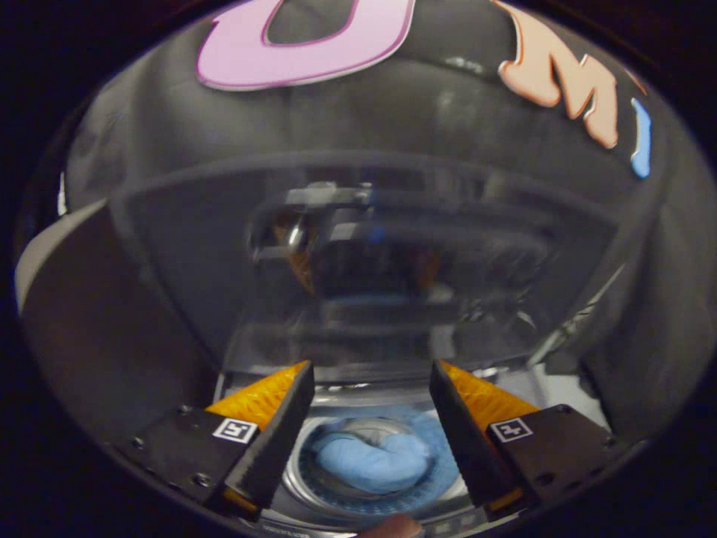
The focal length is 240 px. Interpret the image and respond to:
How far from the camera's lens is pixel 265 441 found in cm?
6.2

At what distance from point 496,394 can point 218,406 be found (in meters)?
0.135

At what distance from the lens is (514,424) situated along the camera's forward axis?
0.193ft

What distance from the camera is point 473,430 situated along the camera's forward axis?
6.6cm

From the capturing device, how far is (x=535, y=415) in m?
0.061

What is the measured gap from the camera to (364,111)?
0.167m

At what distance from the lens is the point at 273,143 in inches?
7.02

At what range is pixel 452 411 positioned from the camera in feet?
0.308

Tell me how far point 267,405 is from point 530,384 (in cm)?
29.3

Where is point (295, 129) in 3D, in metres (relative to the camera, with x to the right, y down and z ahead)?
(-0.057, -0.137, 0.174)

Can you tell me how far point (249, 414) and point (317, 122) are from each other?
0.234 m

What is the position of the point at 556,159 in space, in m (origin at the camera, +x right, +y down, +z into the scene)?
(0.211, -0.142, 0.174)

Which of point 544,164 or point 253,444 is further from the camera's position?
point 544,164

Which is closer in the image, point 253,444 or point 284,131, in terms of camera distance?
point 253,444

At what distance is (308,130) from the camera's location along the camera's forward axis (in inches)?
6.88

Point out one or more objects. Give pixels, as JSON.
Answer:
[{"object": "blue cloth", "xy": [373, 462]}]

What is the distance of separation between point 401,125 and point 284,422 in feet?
0.800
